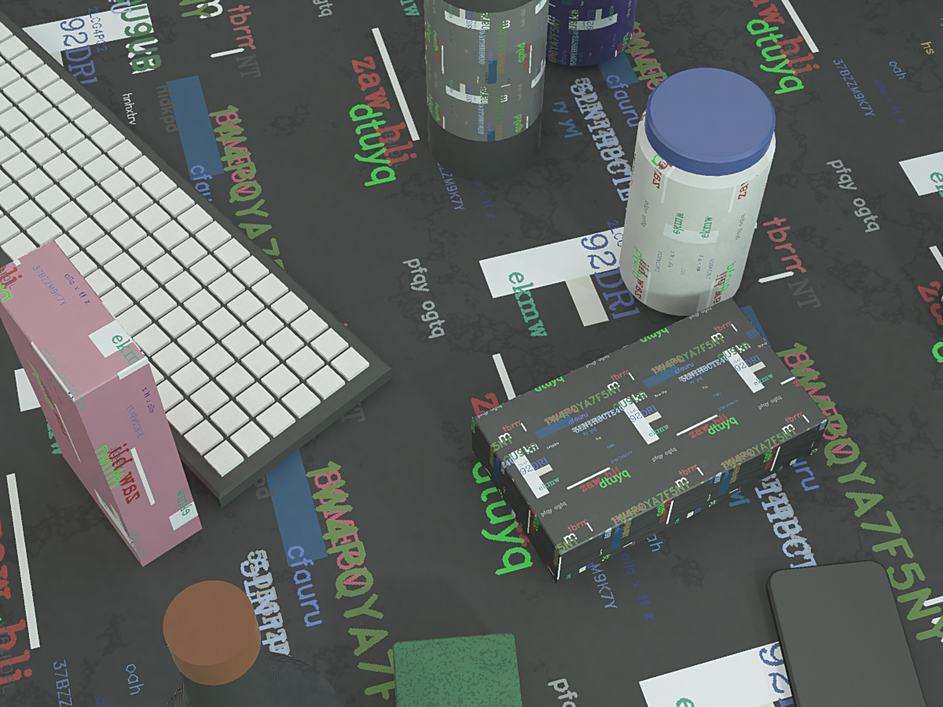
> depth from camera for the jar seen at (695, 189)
It's about 32.1 inches away.
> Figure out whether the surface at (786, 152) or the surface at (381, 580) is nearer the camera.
The surface at (381, 580) is in front.
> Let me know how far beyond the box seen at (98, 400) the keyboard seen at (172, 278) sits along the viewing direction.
9.0 inches farther.
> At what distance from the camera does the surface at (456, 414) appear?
34.7 inches from the camera.
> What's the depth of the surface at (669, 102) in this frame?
Roughly 32.4 inches from the viewpoint.
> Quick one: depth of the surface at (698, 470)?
Its depth is about 32.2 inches.
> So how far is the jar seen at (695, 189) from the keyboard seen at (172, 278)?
13.0 inches
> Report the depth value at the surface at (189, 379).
Looks like 34.4 inches.
